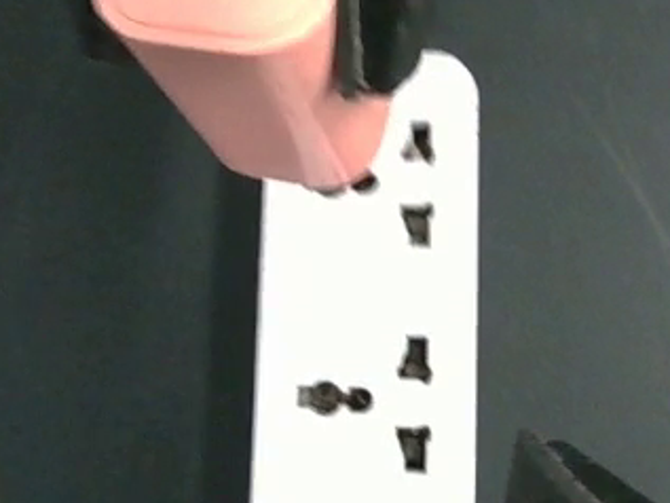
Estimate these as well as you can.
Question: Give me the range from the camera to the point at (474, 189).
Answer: ~19.2 centimeters

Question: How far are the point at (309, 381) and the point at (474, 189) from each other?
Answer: ~5.7 centimeters

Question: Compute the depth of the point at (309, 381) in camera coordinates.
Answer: ~19.1 centimeters

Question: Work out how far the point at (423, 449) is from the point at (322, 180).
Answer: ~9.3 centimeters

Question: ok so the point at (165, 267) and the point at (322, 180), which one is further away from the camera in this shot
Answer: the point at (165, 267)

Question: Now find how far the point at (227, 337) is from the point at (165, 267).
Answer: ~2.6 centimeters

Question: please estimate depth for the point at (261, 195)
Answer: ~22.7 centimeters

